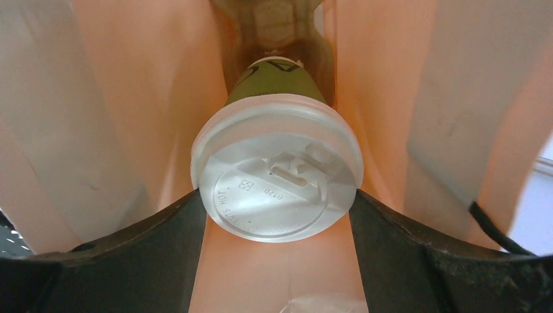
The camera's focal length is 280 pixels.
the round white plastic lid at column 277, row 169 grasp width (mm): 82
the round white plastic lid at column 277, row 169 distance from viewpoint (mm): 129
